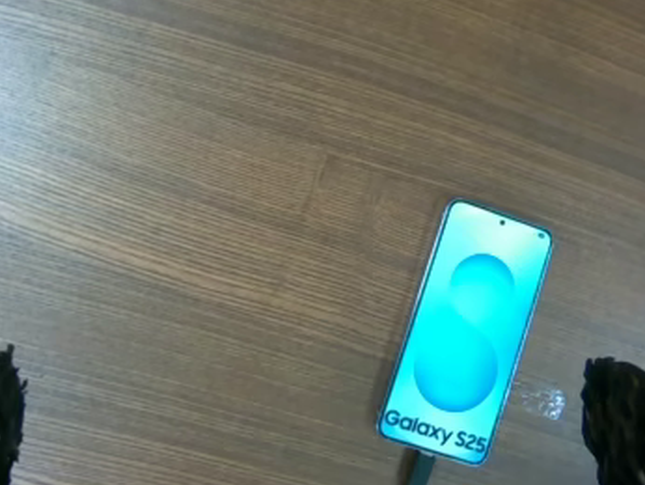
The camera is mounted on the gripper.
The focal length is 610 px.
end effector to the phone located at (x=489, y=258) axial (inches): 9.2
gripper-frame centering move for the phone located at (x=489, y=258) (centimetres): 10.5 to the right, then 13.2 down
